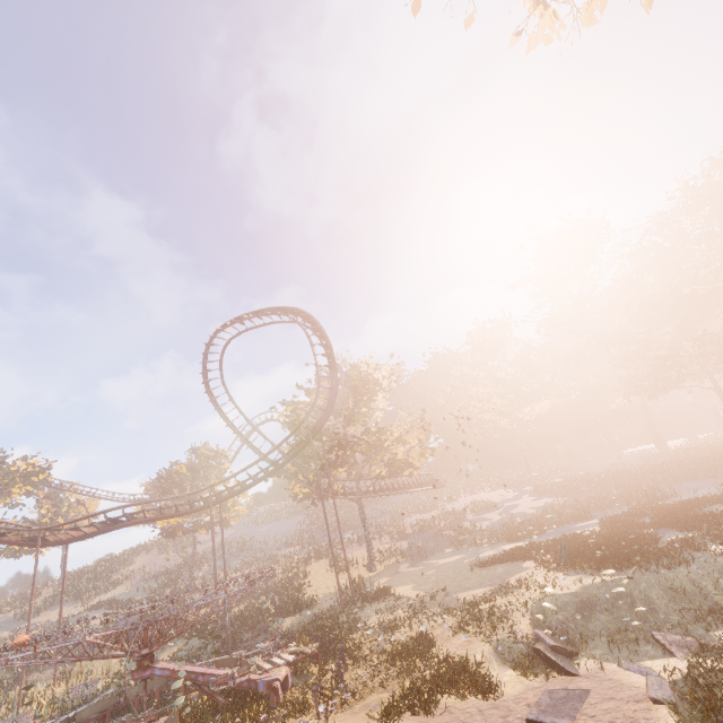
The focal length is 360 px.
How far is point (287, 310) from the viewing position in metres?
29.7

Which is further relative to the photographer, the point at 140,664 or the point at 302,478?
the point at 302,478

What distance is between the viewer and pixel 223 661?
617 inches

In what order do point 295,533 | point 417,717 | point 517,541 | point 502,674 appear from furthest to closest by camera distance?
1. point 295,533
2. point 517,541
3. point 502,674
4. point 417,717

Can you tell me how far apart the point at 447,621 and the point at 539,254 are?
209 feet

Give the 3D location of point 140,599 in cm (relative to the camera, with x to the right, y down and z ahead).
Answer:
(-2568, 2765, 4203)

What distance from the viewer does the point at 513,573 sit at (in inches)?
770

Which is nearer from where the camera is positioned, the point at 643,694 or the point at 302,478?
the point at 643,694

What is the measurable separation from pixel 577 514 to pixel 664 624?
2403 cm

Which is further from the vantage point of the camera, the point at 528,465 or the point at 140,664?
the point at 528,465

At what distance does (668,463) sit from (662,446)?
15.3 metres

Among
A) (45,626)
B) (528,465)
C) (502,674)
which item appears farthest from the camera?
(528,465)

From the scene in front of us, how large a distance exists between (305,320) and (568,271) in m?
50.4

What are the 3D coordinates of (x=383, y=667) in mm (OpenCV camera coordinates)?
(788, 10936, 12938)

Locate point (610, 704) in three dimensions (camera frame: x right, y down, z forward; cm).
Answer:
(559, 769, 811)

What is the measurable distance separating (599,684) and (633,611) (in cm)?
389

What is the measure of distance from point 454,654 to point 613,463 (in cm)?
5426

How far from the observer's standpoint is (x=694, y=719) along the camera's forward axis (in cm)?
670

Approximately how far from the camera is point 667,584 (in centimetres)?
1181

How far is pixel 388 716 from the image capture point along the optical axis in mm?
9695

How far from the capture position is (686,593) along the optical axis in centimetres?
1156

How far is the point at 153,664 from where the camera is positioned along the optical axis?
1314cm

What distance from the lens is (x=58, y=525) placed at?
22.7 m
